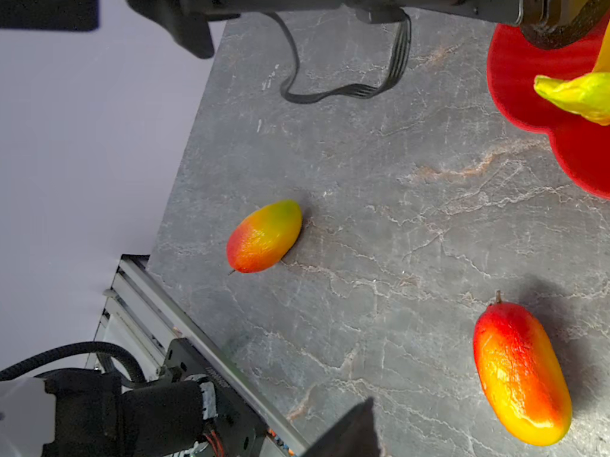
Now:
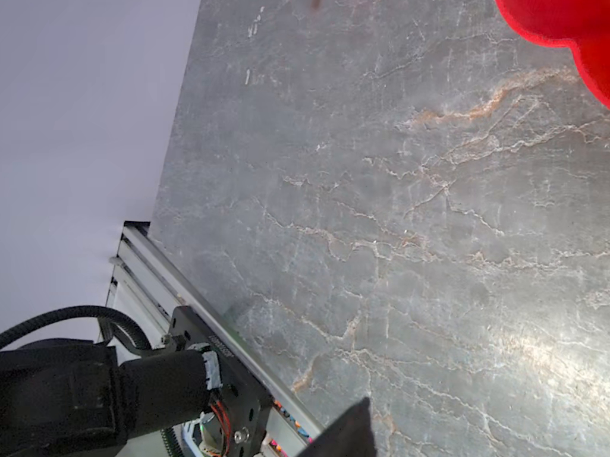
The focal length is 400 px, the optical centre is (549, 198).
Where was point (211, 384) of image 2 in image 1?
[207, 414]
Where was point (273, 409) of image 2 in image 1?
[267, 438]
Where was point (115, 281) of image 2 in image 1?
[107, 313]
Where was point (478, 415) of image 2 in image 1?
[464, 438]
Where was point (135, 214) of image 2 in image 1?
[133, 249]
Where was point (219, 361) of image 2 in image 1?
[215, 392]
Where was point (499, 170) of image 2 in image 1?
[488, 221]
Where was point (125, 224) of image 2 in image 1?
[122, 257]
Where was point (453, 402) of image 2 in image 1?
[442, 426]
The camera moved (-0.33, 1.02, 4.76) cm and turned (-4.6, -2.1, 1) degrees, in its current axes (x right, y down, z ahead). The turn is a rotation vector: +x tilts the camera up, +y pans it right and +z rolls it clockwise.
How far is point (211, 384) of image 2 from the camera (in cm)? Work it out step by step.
Match in image 1: (207, 414)
Lens distortion: small, but non-square pixels can throw off triangulation
Depth ≈ 38.0 cm
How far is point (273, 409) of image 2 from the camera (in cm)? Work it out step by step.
Match in image 1: (267, 438)
Lens distortion: small, but non-square pixels can throw off triangulation
Depth ≈ 35.9 cm
